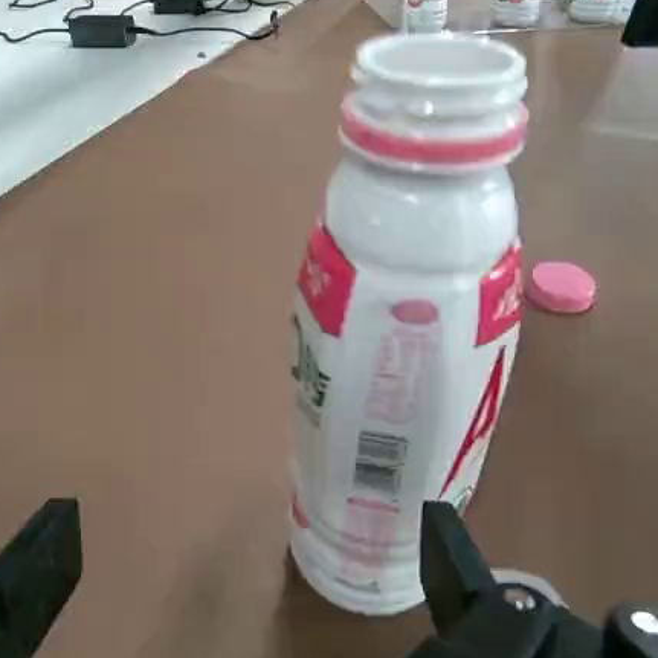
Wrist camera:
Does the bottle at (406, 338) surpass 0.04 metres in width? (Y/N)
Answer:
Y.
I'd like the distance from the camera to the bottle at (406, 338).
Answer:
0.144 metres.
